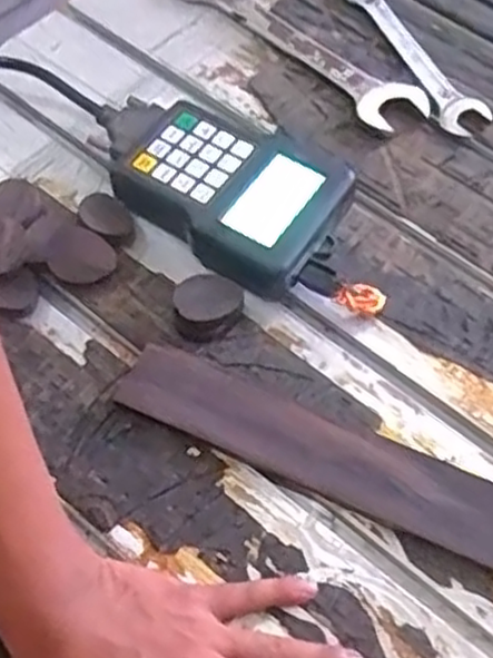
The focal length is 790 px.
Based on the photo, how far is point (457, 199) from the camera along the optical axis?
57.7 centimetres

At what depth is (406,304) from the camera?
529 millimetres

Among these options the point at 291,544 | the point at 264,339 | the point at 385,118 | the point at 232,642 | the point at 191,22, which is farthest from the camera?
the point at 191,22

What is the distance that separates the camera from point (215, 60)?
25.93 inches

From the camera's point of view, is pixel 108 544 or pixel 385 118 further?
pixel 385 118

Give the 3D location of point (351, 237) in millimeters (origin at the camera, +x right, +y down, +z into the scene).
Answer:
(74, -65, 559)

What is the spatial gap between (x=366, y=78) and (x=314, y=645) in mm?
429

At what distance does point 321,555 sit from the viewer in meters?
0.45

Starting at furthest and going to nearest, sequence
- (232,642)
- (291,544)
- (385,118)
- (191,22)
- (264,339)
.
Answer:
(191,22) > (385,118) > (264,339) > (291,544) > (232,642)

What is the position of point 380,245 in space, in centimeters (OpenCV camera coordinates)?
(9.5, -5.9, 55.5)

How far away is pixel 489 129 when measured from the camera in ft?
2.01

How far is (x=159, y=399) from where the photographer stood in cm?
48.3

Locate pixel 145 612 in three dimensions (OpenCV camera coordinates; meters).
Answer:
(-0.051, 0.144, 0.400)

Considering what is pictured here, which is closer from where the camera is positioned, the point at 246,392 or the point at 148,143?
the point at 246,392

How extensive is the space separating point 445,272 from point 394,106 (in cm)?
14.8

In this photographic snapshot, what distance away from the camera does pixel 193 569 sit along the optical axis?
1.455ft

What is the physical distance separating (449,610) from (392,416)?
119mm

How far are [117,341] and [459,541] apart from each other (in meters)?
0.25

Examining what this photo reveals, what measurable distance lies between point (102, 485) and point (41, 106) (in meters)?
0.31

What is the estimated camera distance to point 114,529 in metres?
0.46

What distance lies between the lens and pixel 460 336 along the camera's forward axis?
0.52 meters

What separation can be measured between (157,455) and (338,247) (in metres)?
0.20

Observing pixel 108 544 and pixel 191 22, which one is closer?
pixel 108 544
